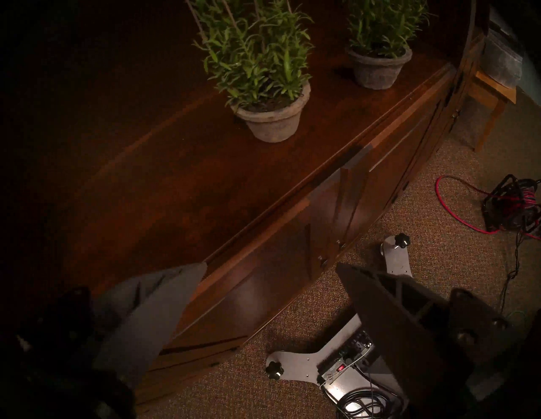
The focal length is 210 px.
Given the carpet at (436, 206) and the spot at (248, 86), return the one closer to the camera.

The spot at (248, 86).

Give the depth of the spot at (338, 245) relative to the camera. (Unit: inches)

23.7 in.

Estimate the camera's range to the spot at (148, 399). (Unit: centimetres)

46.0 cm.

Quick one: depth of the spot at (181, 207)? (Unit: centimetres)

25.4 cm.

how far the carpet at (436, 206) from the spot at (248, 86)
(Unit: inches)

45.3 in.

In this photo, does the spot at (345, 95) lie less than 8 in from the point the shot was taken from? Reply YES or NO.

NO.

